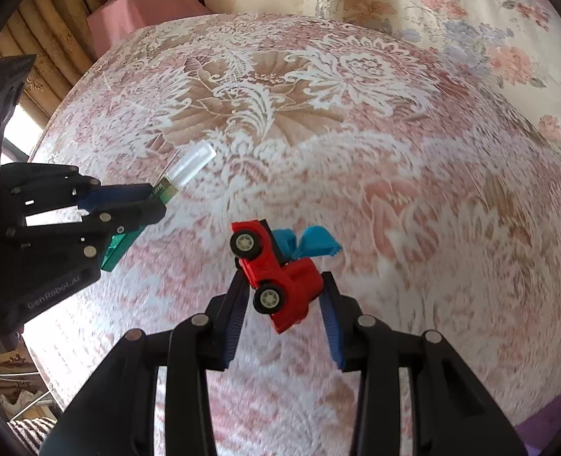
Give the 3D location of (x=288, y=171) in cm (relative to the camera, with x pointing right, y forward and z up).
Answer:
(0.6, 17.6, 4.4)

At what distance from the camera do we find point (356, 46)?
0.727 feet

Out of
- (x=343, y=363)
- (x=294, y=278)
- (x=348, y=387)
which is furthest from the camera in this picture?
(x=348, y=387)

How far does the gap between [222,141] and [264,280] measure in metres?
0.15

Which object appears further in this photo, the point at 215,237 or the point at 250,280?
the point at 215,237

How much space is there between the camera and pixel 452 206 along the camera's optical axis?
0.15 meters

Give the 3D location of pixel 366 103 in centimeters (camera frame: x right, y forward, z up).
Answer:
(8.4, 19.0, 12.2)

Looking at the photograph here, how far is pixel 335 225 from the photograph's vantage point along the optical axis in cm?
15.9

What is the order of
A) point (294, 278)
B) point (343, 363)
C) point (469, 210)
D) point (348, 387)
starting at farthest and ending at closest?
1. point (469, 210)
2. point (348, 387)
3. point (294, 278)
4. point (343, 363)

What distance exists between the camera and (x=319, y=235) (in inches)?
4.52

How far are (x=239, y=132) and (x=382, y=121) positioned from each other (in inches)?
5.25

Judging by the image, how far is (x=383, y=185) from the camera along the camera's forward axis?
16.4 centimetres

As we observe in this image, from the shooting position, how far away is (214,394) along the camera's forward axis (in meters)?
0.13

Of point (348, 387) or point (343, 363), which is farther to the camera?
point (348, 387)

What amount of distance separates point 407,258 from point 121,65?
53.2 cm

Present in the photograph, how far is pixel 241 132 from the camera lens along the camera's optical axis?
0.19m

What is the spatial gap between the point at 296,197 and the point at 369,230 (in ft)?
0.19

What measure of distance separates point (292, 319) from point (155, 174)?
0.592 ft

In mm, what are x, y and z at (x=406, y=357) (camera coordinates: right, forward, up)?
(43, 61, -46)

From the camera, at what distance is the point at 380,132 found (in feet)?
0.58

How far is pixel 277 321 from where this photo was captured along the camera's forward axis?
0.09 meters

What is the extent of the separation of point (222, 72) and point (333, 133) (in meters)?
0.16
